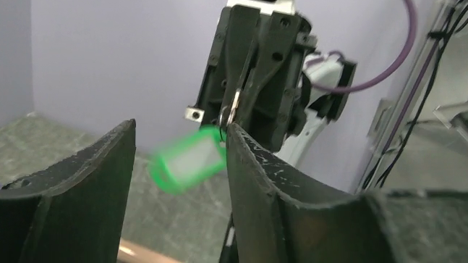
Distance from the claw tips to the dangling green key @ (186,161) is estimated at 1.9 centimetres.
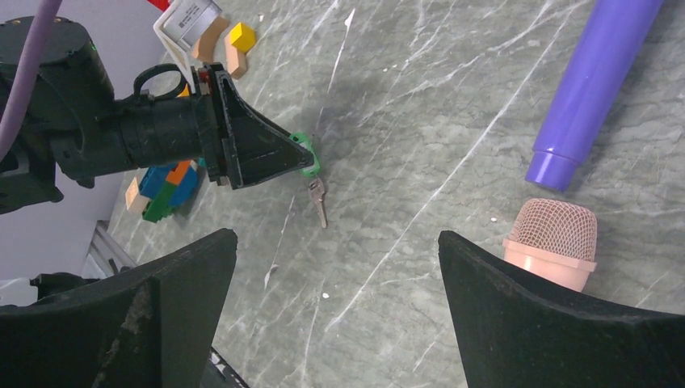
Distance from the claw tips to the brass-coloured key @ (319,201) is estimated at 21.5 centimetres.
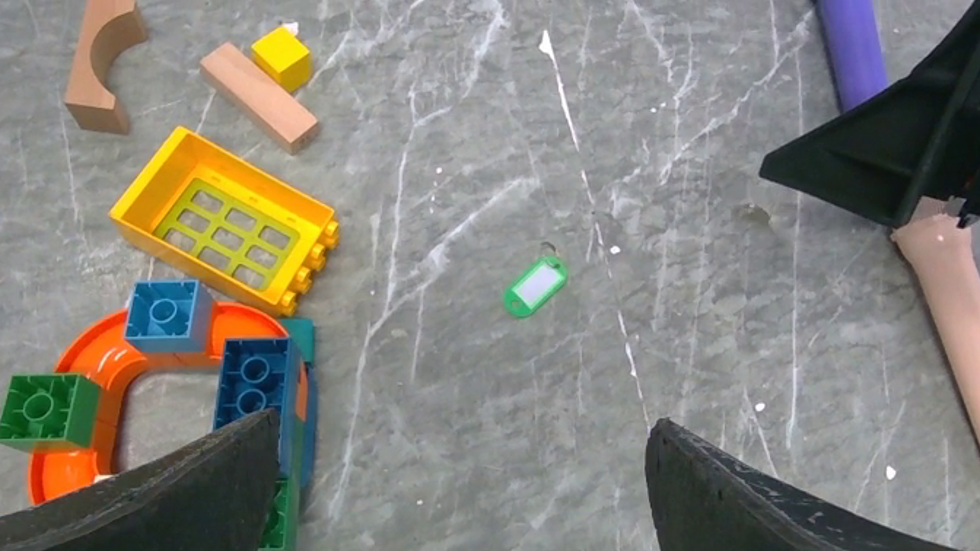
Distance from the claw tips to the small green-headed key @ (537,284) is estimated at 26.1 centimetres.
